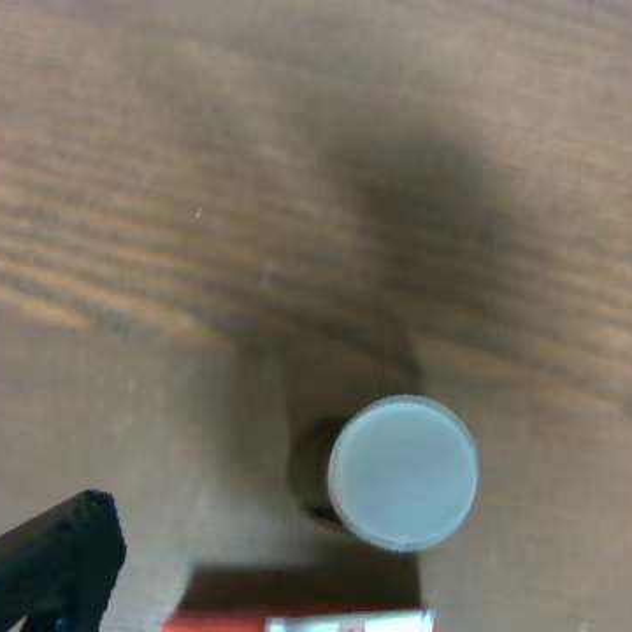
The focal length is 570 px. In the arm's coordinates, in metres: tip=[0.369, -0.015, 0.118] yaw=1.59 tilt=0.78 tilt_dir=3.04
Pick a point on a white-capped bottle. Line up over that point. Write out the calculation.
White-capped bottle: pixel (402, 471)
Where the gripper would land: (357, 516)
Offset right in the picture ≈ 0.009 m
Offset up in the picture ≈ 0.009 m
Picture right, in the arm's axes = (cos(yaw), sin(yaw)) = (cos(1.59), sin(1.59)) = (-0.019, 1.000)
Picture up, in the arm's axes = (-sin(yaw), cos(yaw)) = (-1.000, -0.019)
Move = offset right × picture right + offset up × picture up = 0.009 × (-0.019, 1.000) + 0.009 × (-1.000, -0.019) = (-0.009, 0.009) m
Goal = tip + move = (0.369, -0.015) + (-0.009, 0.009) = (0.360, -0.006) m
Distance to move = √((-0.009)² + 0.009²) = 0.013 m
Lined up already (within 0.02 m)? 0.013 < 0.02, so yes
